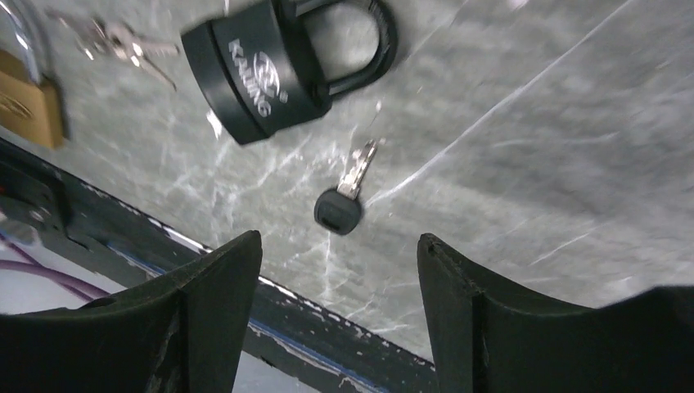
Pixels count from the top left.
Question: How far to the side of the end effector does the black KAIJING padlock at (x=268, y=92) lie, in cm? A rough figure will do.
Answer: Left by 3 centimeters.

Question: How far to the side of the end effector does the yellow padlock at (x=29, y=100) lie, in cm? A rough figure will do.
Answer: Left by 21 centimeters.

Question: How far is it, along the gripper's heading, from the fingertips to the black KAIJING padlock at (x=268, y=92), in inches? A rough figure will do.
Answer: 2 inches.

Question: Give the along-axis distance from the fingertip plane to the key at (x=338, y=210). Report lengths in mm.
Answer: 42 millimeters.

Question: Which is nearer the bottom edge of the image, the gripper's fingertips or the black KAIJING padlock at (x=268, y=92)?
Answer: The gripper's fingertips.

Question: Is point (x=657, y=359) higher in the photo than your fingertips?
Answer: No.

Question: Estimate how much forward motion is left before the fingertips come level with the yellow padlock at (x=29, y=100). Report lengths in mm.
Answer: 113 millimeters.

